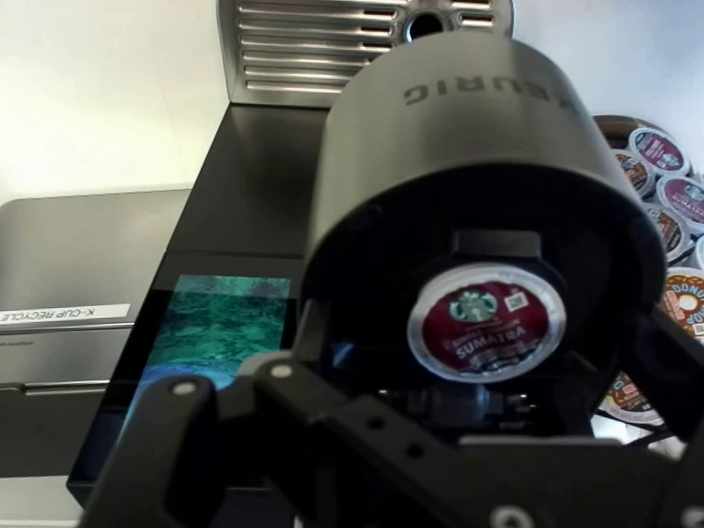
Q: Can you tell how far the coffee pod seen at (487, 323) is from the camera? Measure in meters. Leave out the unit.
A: 0.168
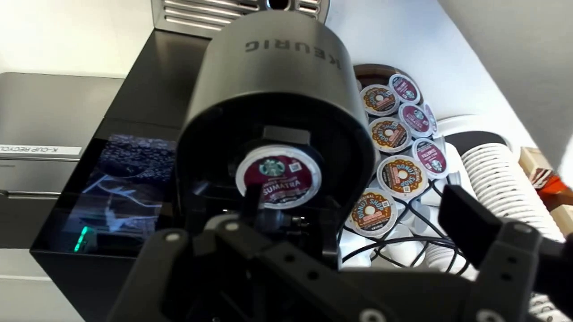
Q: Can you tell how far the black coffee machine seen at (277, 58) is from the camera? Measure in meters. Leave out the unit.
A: 0.176
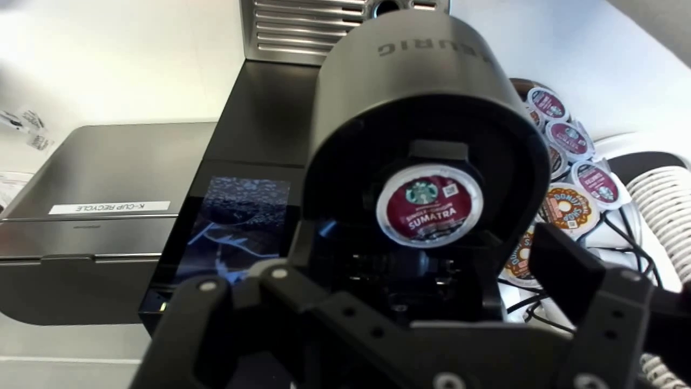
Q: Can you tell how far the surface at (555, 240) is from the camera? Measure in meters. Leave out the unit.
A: 0.140
